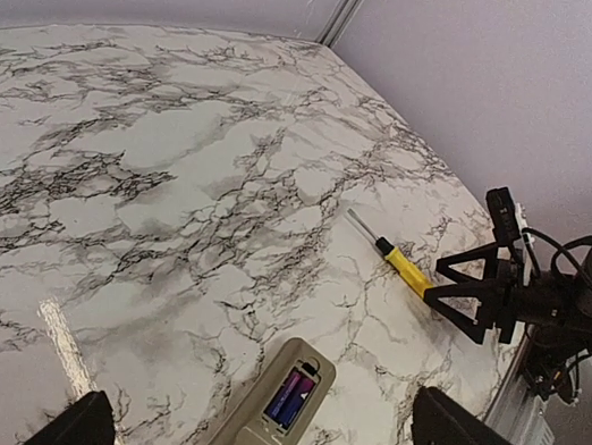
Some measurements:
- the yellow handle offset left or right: 16.4cm to the right
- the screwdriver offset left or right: 14.5cm to the right
